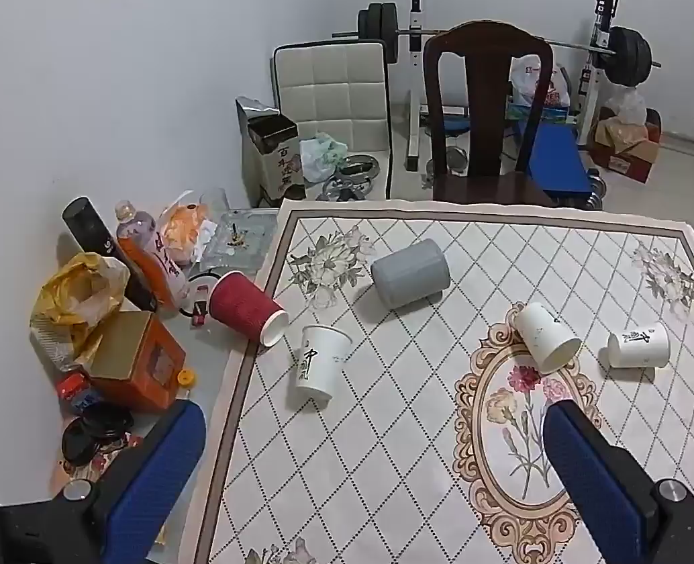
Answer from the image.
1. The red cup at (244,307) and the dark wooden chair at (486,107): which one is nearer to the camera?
The red cup, I think.
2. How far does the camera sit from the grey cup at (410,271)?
Estimated at 595 millimeters.
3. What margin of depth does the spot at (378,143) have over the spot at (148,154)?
I'd say 693 millimeters.
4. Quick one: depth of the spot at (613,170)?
It's about 1905 millimeters away.
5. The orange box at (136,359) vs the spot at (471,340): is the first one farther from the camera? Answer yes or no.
no
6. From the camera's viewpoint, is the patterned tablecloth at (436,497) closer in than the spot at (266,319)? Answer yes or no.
yes
